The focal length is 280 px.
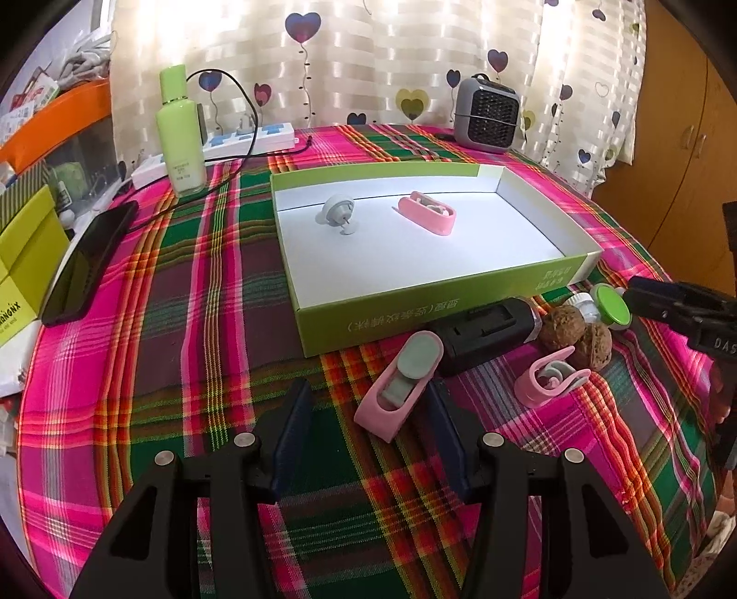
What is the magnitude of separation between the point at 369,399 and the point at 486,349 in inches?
2.48

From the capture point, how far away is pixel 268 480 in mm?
62

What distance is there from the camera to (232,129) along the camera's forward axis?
1.365 ft

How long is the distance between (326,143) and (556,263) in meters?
0.35

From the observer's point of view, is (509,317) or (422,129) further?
(422,129)

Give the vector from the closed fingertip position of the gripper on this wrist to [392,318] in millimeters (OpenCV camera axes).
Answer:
(11, -32, 3)

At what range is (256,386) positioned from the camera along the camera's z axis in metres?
0.12

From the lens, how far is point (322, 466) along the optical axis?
0.344 feet

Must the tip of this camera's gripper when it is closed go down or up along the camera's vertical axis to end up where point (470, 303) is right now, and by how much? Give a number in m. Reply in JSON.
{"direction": "up", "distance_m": 0.040}

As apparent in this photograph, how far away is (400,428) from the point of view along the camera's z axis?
0.12 m

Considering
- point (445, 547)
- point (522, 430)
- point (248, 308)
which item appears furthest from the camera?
point (248, 308)

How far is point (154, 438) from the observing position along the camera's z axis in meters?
0.10

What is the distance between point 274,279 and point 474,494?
0.510 feet

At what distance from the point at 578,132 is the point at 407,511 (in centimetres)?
105.9

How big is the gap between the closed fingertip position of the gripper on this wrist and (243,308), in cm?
8.4

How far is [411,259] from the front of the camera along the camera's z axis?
190mm

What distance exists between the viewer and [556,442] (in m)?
0.11

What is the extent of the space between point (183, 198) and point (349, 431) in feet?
0.97

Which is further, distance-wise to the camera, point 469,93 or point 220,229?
point 469,93

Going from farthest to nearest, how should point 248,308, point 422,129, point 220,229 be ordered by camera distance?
point 422,129 > point 220,229 > point 248,308

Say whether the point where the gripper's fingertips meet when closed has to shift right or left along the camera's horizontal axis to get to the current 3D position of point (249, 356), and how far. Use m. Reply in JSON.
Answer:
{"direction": "left", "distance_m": 0.060}

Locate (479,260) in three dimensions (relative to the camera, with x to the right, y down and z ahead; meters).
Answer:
(0.081, -0.039, 0.196)

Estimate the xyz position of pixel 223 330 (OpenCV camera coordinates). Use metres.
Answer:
(-0.081, 0.009, 0.143)

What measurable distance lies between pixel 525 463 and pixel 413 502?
5.7cm

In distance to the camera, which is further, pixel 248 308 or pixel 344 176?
pixel 344 176

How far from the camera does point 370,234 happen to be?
205mm

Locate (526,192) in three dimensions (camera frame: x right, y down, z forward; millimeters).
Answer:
(160, -123, 237)
